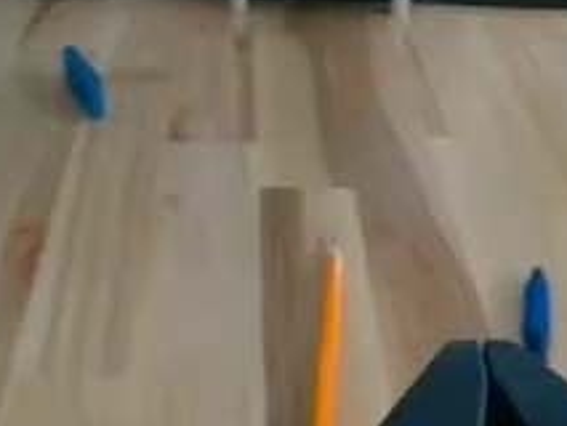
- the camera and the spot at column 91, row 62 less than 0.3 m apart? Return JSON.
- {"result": false}
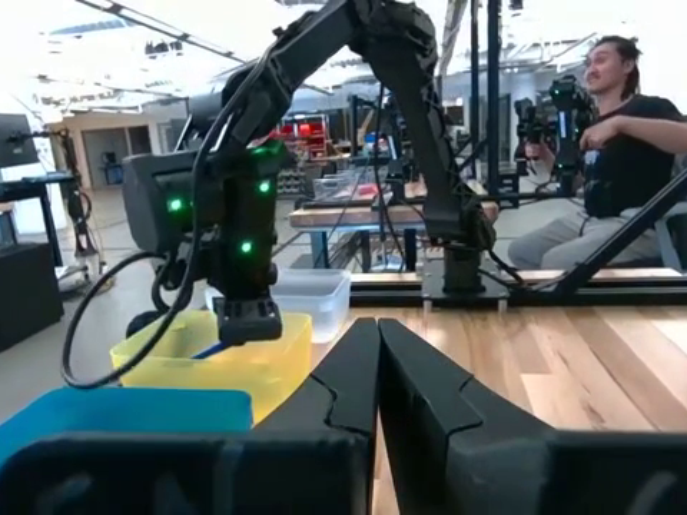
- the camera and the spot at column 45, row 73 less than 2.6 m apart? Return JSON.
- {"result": false}
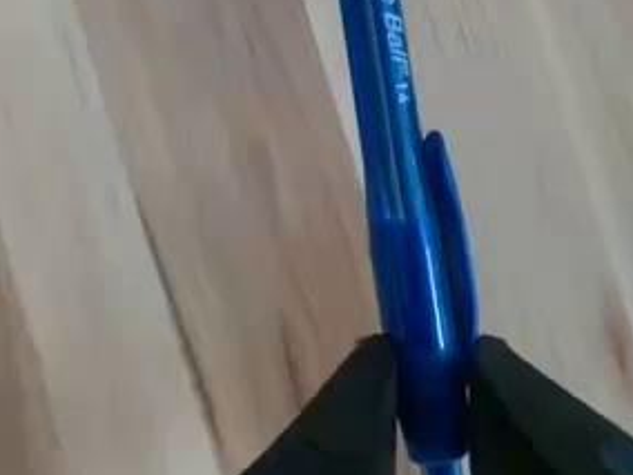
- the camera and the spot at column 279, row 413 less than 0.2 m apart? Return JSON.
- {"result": true}
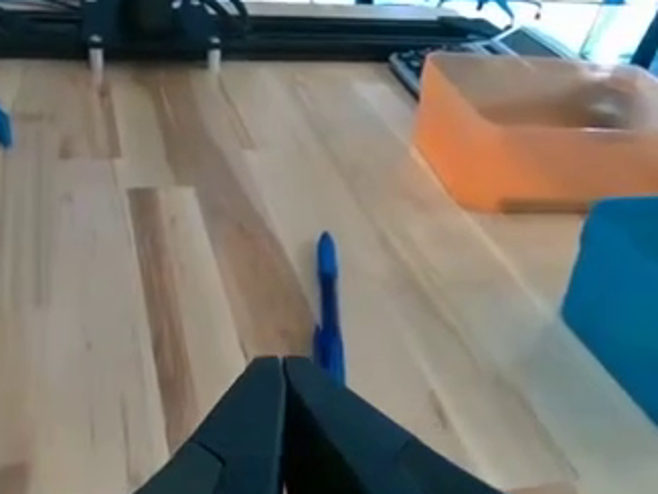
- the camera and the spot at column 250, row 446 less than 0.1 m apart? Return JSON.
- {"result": true}
